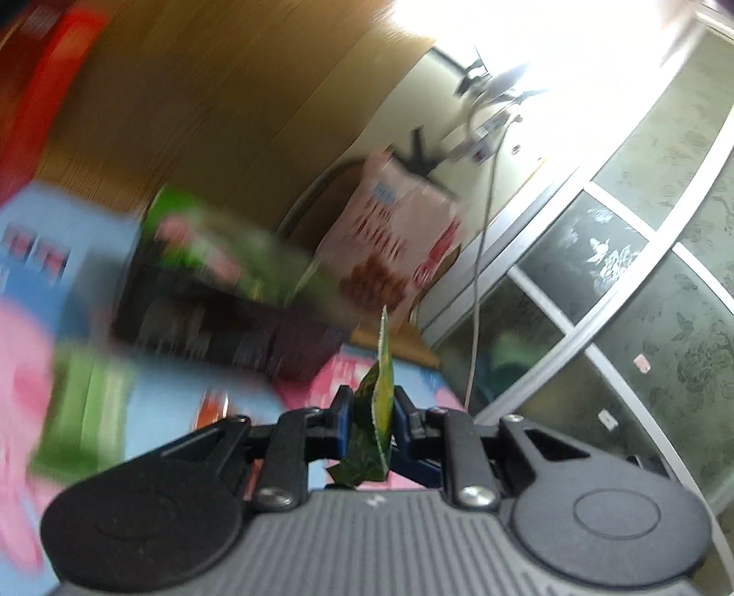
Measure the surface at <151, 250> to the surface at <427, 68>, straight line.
44.2 centimeters
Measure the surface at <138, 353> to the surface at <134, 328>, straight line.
2.2 centimeters
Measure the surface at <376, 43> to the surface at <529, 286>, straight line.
55.7 centimeters
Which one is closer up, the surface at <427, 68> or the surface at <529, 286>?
the surface at <427, 68>
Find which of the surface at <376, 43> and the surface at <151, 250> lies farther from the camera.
the surface at <376, 43>
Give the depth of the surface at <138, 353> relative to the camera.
20.9 centimeters
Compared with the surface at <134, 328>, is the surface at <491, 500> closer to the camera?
yes
